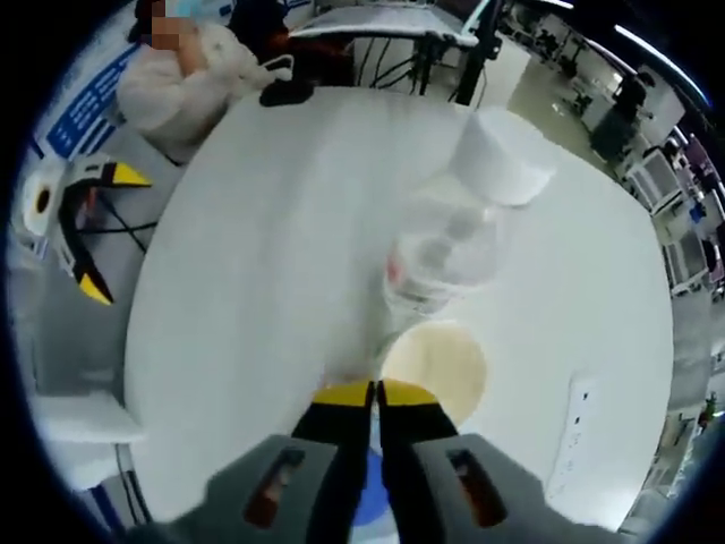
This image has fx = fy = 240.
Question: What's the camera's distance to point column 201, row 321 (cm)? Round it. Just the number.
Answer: 20

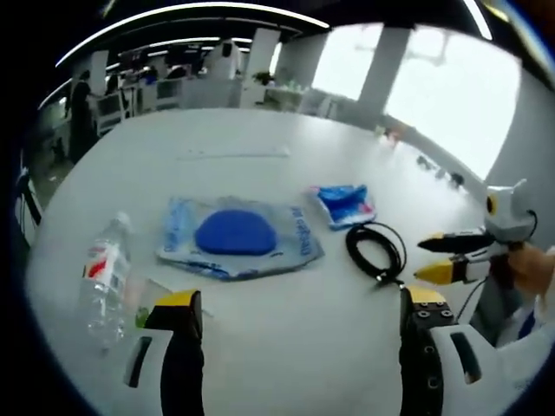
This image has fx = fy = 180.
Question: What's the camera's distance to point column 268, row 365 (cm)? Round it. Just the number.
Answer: 13

